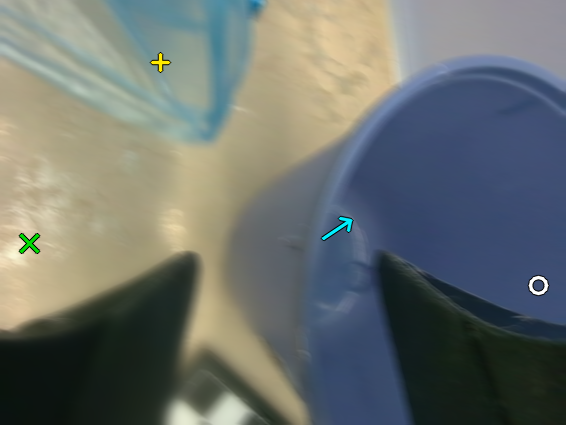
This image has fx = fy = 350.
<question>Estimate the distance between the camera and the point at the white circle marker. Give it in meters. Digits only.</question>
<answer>0.233</answer>
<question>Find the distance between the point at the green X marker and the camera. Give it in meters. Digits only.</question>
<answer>0.325</answer>
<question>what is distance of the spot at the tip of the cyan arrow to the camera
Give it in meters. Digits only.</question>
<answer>0.454</answer>
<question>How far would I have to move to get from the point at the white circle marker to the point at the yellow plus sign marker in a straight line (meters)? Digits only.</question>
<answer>0.402</answer>
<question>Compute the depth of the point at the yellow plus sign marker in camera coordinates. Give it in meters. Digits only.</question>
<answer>0.375</answer>
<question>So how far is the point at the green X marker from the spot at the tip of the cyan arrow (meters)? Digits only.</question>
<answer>0.351</answer>
